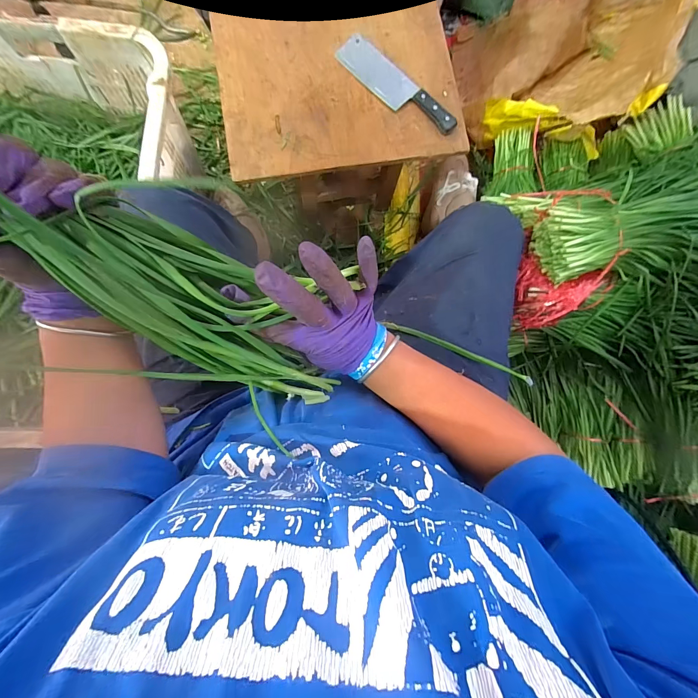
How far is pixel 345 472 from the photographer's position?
26.5cm

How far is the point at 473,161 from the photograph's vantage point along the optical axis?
938 millimetres

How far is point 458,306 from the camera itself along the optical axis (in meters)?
0.431

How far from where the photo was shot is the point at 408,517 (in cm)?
19.9

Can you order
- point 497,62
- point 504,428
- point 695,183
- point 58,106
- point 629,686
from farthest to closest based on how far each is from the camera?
point 497,62
point 58,106
point 695,183
point 504,428
point 629,686

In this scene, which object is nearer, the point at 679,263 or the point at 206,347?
the point at 206,347

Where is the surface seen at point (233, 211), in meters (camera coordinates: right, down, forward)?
(-0.275, -0.325, 0.800)

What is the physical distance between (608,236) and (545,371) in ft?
1.024

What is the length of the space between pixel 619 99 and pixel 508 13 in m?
0.496

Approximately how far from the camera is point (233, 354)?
0.899ft

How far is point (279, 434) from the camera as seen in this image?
0.962ft

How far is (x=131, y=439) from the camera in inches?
11.55

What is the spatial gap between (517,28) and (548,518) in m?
1.301

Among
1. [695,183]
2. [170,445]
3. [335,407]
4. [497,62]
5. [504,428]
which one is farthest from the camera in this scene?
[497,62]

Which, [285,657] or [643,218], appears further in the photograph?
[643,218]

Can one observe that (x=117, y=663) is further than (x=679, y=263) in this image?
No

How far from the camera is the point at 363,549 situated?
6.78 inches

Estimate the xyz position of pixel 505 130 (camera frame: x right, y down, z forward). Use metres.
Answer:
(0.390, -0.543, 0.841)

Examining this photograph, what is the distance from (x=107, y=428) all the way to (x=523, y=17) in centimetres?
139.9

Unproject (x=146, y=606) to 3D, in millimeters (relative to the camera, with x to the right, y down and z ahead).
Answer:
(-94, 119, 156)

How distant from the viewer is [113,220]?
0.239 m

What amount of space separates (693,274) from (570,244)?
0.758 feet

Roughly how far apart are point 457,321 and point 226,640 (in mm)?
374
